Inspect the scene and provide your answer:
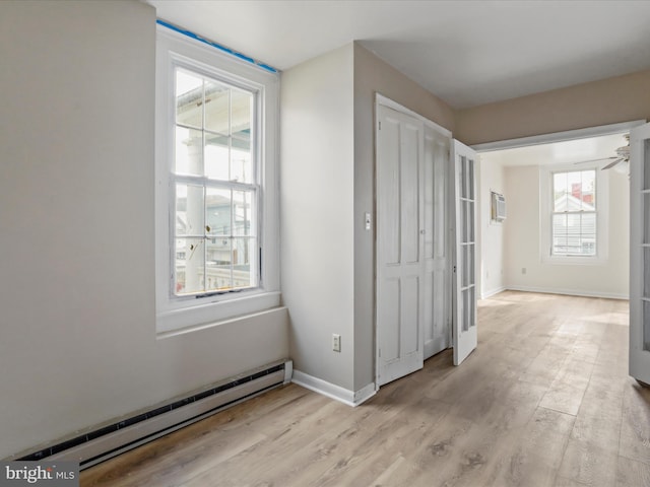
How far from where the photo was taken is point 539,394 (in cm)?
279

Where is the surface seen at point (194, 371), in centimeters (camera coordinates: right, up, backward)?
(-87, -86, -244)

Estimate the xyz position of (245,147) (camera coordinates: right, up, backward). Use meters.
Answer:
(-0.64, 0.78, -2.96)

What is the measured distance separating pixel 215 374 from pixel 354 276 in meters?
1.20

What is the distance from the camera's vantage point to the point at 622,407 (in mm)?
2580

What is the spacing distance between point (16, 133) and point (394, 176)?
7.99ft

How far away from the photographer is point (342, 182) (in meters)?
2.69

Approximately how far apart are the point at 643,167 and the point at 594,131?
509mm

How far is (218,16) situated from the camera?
231 centimetres

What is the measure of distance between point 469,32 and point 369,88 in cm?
76

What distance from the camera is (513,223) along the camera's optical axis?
7.89 meters

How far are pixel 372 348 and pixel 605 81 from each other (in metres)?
3.10

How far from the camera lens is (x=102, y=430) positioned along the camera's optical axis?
1.98 m

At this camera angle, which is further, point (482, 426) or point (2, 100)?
point (482, 426)

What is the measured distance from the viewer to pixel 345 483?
181 centimetres

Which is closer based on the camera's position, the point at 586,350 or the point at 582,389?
the point at 582,389

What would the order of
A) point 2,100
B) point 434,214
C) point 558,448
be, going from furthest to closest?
point 434,214 → point 558,448 → point 2,100

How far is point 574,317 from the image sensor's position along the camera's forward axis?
534 cm

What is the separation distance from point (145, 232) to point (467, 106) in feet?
11.3

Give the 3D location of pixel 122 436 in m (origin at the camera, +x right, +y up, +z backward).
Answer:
(-1.14, -1.08, -2.05)

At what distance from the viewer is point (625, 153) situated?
400 centimetres

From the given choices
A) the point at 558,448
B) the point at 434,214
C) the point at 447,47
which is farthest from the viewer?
the point at 434,214

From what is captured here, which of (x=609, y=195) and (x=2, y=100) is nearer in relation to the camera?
(x=2, y=100)
